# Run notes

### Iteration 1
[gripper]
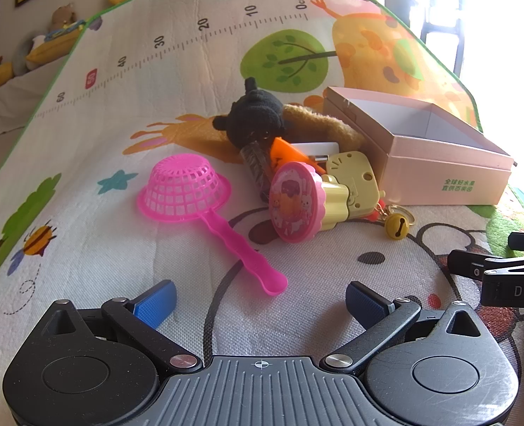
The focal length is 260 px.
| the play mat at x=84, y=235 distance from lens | 6.9in |

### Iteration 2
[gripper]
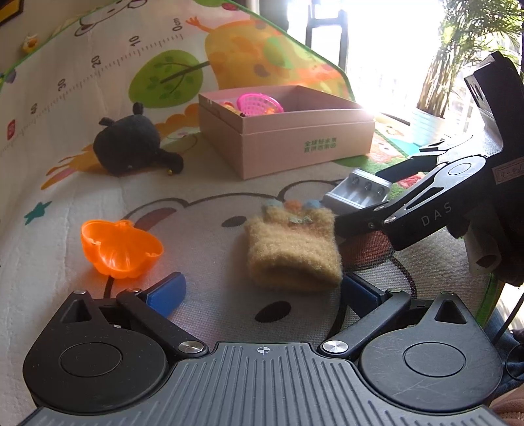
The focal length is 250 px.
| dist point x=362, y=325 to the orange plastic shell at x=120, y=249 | 6.3in |
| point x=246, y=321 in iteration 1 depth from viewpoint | 5.3in |

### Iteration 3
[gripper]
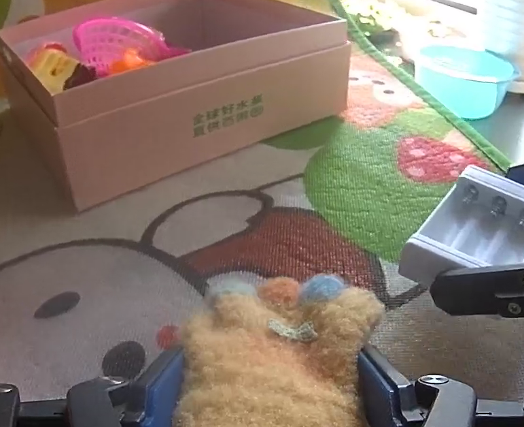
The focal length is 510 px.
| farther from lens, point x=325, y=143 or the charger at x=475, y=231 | Point x=325, y=143 |
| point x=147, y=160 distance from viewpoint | 10.7in |
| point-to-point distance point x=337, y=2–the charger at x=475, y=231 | 15.8in |

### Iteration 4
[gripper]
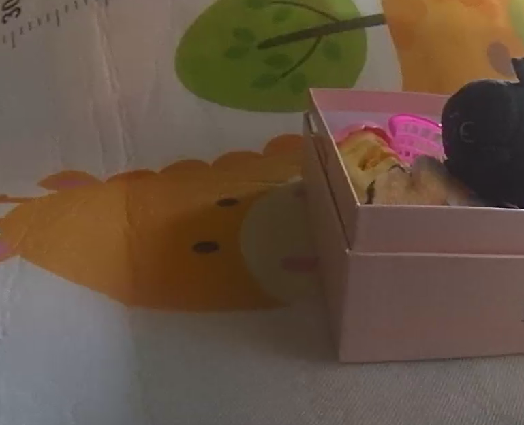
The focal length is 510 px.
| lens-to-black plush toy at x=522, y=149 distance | 8.4in |
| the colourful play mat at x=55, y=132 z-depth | 16.7in |
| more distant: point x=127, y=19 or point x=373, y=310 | Point x=127, y=19 |

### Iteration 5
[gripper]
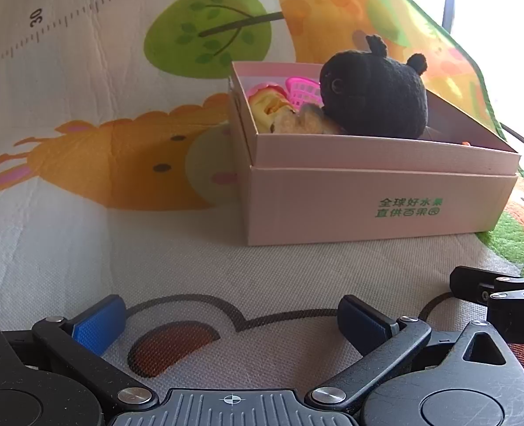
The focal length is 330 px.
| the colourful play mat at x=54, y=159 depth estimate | 9.8in |
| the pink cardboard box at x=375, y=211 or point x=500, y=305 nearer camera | Point x=500, y=305 |
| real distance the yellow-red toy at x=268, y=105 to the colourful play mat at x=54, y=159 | 7.6in |
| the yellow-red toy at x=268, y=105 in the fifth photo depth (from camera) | 9.9in |
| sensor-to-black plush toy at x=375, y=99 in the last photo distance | 8.0in |
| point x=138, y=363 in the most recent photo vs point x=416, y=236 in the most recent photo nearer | Point x=138, y=363 in the most recent photo |
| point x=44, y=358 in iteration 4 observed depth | 7.5in |
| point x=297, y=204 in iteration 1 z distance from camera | 6.5in |
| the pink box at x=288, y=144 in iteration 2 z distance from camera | 10.0in |
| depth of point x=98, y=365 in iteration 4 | 7.6in |
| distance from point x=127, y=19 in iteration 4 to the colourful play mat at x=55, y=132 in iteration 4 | 4.6in |
